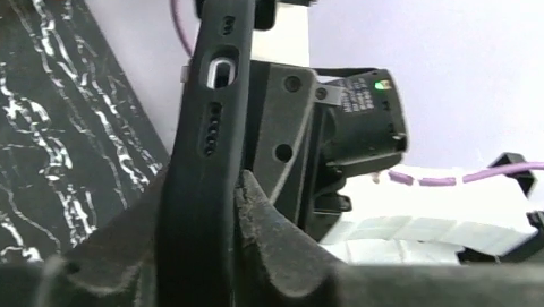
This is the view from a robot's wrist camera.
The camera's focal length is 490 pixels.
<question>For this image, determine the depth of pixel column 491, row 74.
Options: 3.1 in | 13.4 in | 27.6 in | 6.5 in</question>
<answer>27.6 in</answer>
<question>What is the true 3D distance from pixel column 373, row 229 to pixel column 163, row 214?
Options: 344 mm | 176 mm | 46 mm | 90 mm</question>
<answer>344 mm</answer>
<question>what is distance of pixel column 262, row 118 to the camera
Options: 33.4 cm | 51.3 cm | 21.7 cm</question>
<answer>21.7 cm</answer>
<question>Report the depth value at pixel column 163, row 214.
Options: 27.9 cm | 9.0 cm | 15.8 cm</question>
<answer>9.0 cm</answer>
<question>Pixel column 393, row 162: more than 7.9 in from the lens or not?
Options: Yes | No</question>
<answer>Yes</answer>
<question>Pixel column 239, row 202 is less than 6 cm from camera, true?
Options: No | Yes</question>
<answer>No</answer>
